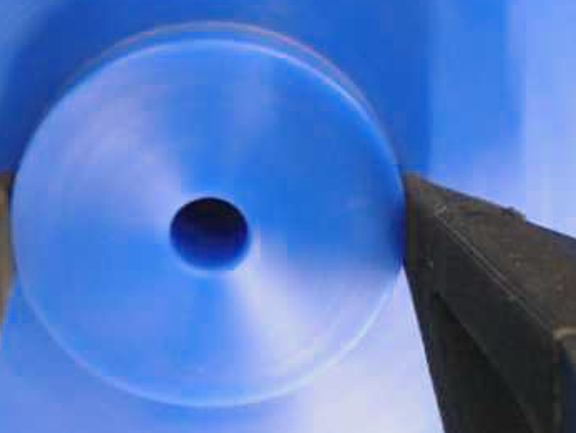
Give the depth of the surface at (138, 238) relative to the camera. (Unit: centimetres) Number only. 16.4
Along the optical axis, what's the offset from the surface at (209, 48) to the surface at (379, 374)? (Unit: centimetres) Number only. 3.5
How far back from the lens is the surface at (550, 125)? (Unit: centimetres) Number only. 17.5
The surface at (67, 407) is how far from the camera? (Unit: centimetres) Number only. 18.7
Give me the depth of the surface at (195, 10). (Unit: centimetres) Number only. 16.3
Does the surface at (214, 70) lie beyond 30 centimeters of the camera? No
The surface at (67, 407) and the surface at (214, 70): distance? (Unit: centimetres) Number only. 7.0
